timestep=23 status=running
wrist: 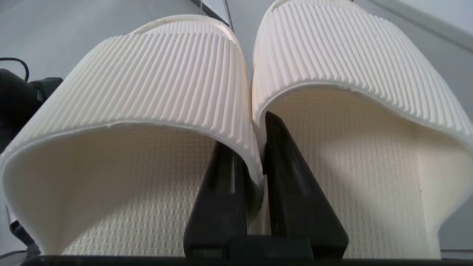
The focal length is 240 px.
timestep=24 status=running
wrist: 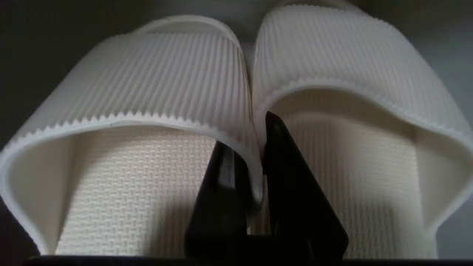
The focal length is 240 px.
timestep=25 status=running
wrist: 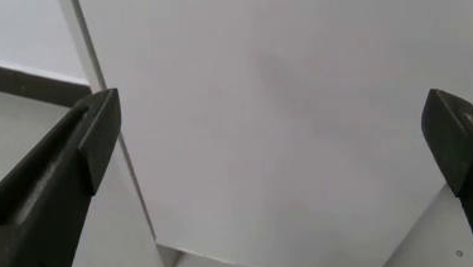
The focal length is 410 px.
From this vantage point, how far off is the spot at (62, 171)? 9.3 centimetres.
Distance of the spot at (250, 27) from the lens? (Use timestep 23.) 112.6 centimetres.
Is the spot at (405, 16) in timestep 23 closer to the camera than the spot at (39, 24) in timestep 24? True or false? False.
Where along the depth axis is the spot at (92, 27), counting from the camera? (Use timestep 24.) 20.1 centimetres.
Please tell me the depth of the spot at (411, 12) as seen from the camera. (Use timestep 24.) 17.7 centimetres.
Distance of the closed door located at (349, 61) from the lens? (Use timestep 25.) 24.5 centimetres.
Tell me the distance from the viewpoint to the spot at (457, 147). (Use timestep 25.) 11.0 centimetres.
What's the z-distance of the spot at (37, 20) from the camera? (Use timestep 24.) 20.0 centimetres.
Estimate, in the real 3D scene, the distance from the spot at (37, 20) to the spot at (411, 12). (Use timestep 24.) 29.8 centimetres.
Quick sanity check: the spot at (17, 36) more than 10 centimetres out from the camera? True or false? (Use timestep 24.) True.
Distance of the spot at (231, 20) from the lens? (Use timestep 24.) 21.1 centimetres.
